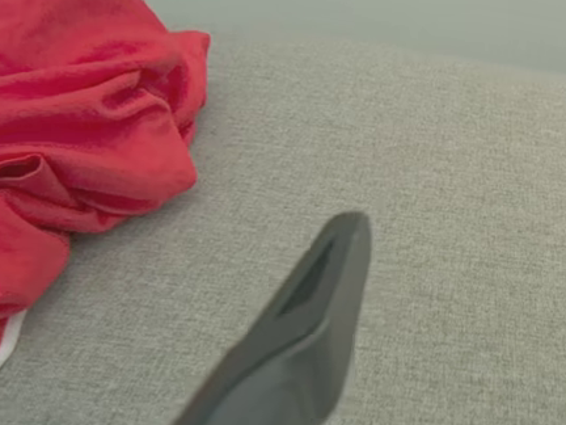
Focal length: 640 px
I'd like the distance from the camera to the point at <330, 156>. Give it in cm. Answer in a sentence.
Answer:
The depth of the point at <330, 156> is 31.2 centimeters.
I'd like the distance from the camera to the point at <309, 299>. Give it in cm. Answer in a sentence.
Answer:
The depth of the point at <309, 299> is 9.2 centimeters.
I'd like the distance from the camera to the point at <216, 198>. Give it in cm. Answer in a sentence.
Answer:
The depth of the point at <216, 198> is 29.0 centimeters.
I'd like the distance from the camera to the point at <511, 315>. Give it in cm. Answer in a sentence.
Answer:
The depth of the point at <511, 315> is 22.8 centimeters.
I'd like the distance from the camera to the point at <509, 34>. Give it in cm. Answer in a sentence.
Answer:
The depth of the point at <509, 34> is 66.9 centimeters.
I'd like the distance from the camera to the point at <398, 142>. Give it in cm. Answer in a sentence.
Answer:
The depth of the point at <398, 142> is 32.2 centimeters.
